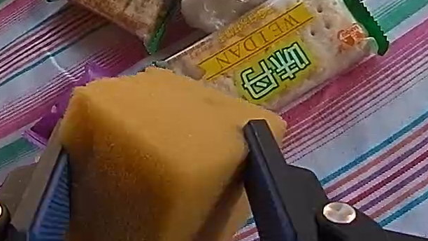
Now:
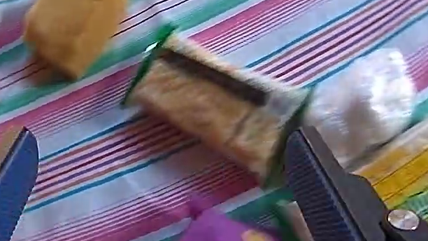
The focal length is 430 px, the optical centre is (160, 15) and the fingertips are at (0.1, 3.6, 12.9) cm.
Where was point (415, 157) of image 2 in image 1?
[284, 13]
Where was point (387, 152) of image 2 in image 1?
[256, 12]
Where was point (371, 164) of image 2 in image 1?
[237, 23]
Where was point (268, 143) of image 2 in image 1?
[151, 12]
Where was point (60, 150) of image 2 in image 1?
[4, 46]
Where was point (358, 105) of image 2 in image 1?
out of view
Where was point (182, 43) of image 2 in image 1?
out of view
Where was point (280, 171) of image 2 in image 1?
[159, 37]
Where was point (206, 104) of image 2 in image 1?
out of view
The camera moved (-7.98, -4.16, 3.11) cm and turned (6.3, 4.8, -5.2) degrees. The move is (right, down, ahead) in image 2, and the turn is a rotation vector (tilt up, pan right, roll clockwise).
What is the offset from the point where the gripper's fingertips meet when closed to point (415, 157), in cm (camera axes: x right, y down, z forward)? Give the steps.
Match in image 1: (284, 13)
Lens distortion: too large to triangulate
Depth by eye: about 17.1 cm
Right of the camera: about 12.2 cm
Down from the camera: about 6.8 cm
Offset = (right, down, depth) - fingertips = (12.2, 6.8, 17.1) - (0.1, 3.6, 12.9) = (12.1, 3.2, 4.2) cm
Between the fingers? no
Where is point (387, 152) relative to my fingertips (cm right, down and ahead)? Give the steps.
Match in image 1: (256, 12)
Lens distortion: too large to triangulate
Depth by eye: about 17.9 cm
Right of the camera: about 10.9 cm
Down from the camera: about 6.6 cm
Offset = (right, down, depth) - fingertips = (10.9, 6.6, 17.9) - (0.1, 3.6, 12.9) = (10.8, 3.0, 5.0) cm
Between the fingers? no
